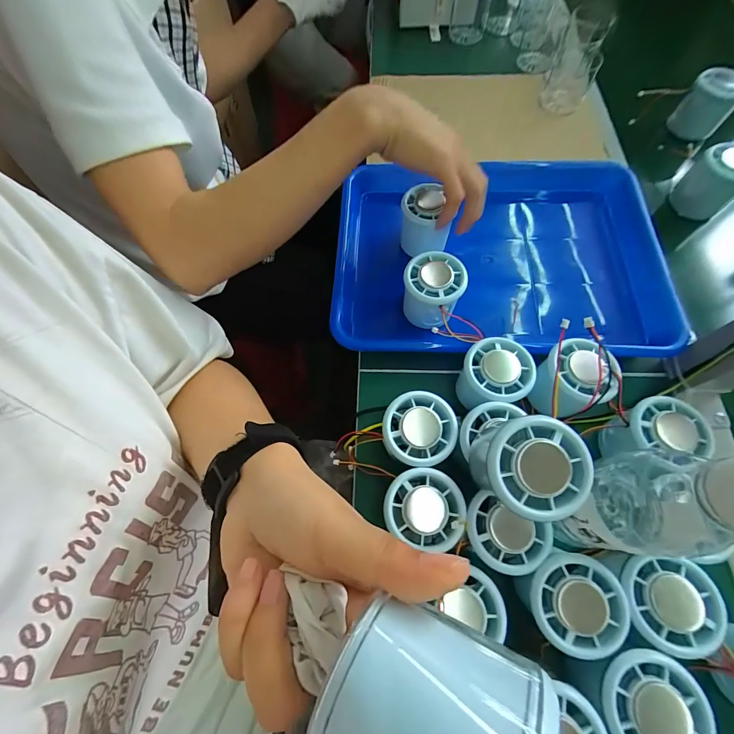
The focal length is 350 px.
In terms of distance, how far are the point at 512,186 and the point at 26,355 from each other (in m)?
0.473

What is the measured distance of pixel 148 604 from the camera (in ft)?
0.826

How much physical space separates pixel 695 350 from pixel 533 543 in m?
0.233

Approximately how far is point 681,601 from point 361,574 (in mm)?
229

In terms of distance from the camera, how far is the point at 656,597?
0.222 metres

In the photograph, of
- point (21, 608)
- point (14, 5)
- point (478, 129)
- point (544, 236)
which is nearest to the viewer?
point (21, 608)

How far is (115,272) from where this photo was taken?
22.8cm

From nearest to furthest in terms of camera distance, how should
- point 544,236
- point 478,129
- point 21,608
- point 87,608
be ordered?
1. point 21,608
2. point 87,608
3. point 544,236
4. point 478,129

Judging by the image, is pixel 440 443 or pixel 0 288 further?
pixel 440 443

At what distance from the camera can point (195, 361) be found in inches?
11.31

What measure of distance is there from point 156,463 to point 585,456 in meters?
0.268

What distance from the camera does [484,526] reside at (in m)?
0.246

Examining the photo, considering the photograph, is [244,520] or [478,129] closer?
[244,520]

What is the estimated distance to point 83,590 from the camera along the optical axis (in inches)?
7.61

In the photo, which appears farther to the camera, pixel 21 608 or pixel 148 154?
pixel 148 154

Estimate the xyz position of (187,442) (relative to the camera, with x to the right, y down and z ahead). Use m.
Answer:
(-0.136, 0.058, 0.269)

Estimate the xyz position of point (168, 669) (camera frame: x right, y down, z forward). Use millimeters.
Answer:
(-149, 227, 266)

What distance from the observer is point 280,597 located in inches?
5.66

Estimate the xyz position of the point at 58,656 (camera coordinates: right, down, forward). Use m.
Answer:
(-0.156, 0.147, 0.179)

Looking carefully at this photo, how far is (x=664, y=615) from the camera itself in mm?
219

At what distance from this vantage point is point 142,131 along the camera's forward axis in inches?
10.41

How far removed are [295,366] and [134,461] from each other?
59.4 cm

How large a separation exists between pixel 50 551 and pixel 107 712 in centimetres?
10.2
